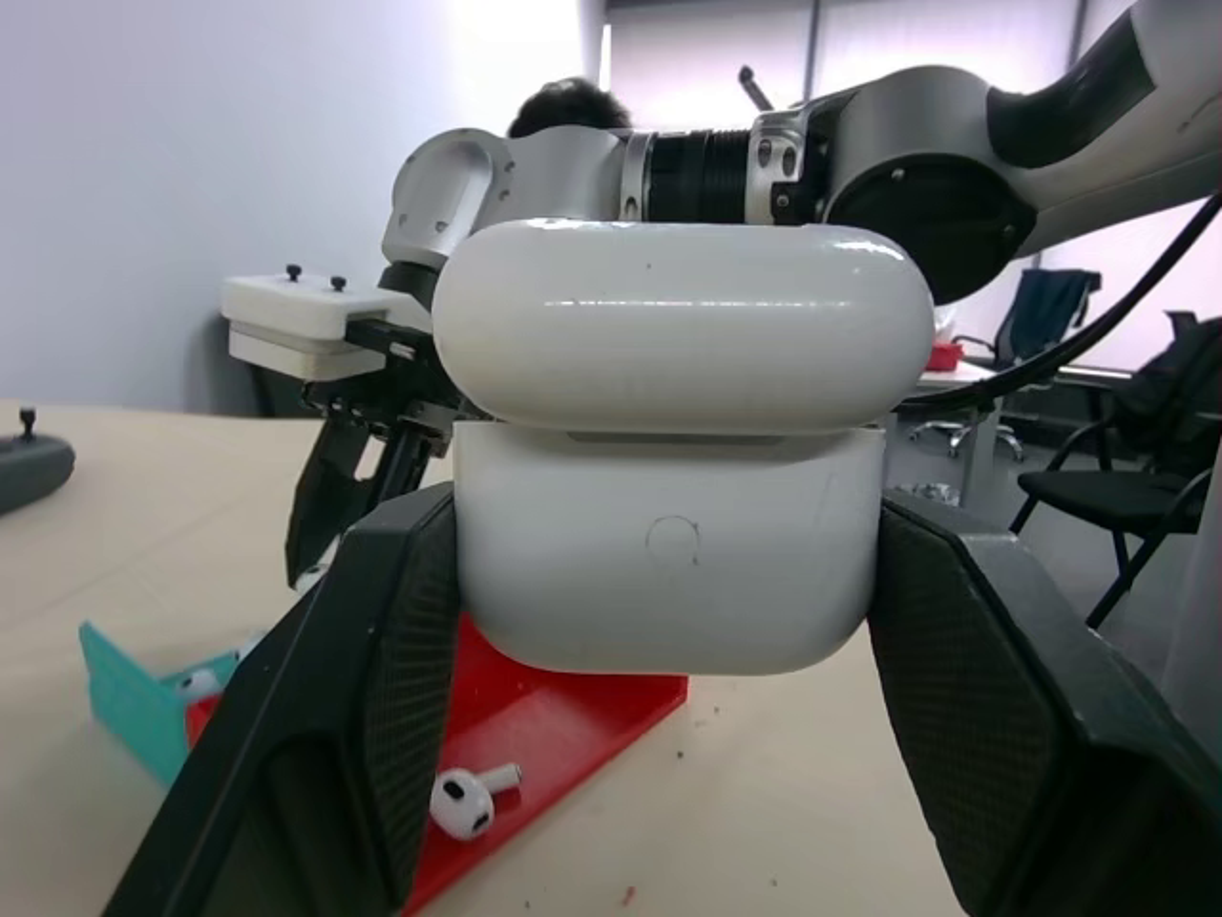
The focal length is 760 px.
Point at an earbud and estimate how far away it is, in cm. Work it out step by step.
Pixel: (461, 807)
Edge pixels: (474, 775), (478, 836)
Size in pixels = √((478 - 474)² + (836 - 775)²) = 61 px
Physical size ≈ 1.6 cm
Distance from the camera = focal length × physical size / size in pixels = 760 × 1.6 / 61 = 19.9 cm
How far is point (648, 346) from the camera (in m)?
0.075
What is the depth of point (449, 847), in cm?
20.0
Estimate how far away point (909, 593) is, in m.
0.082
